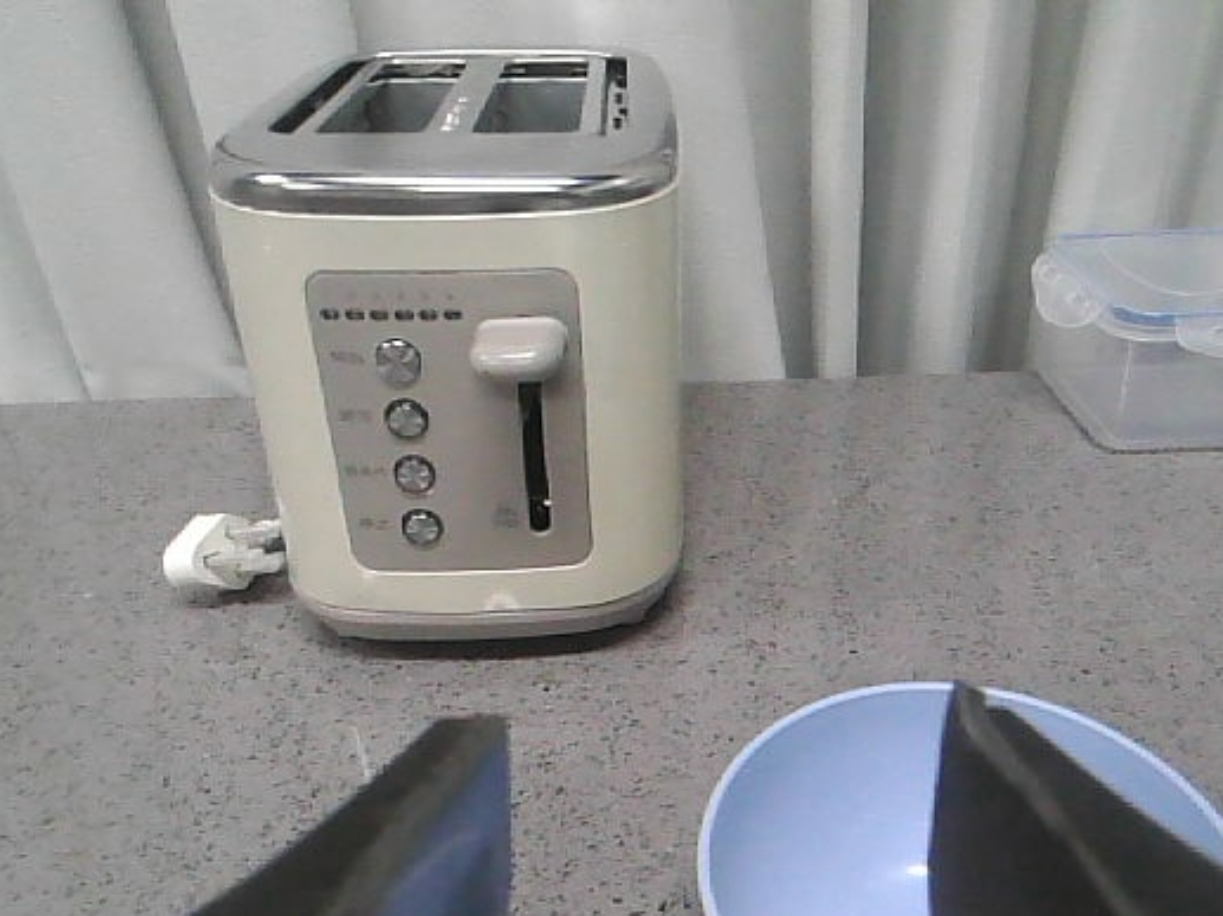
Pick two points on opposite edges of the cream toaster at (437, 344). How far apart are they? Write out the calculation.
Actual size ≈ 14.0 cm
Edge pixels: (245, 348), (678, 340)
Size in pixels = √((678 - 245)² + (348 - 340)²) = 433 px
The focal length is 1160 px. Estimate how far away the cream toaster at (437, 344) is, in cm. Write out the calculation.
Depth = focal length × actual size / size in pixels = 1160 × 14.0 / 433 = 37.5 cm
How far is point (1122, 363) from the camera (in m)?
0.558
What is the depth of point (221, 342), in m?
0.626
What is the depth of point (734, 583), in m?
0.485
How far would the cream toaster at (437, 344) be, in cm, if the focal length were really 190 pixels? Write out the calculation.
Depth = focal length × actual size / size in pixels = 190 × 14.0 / 433 = 6.1 cm
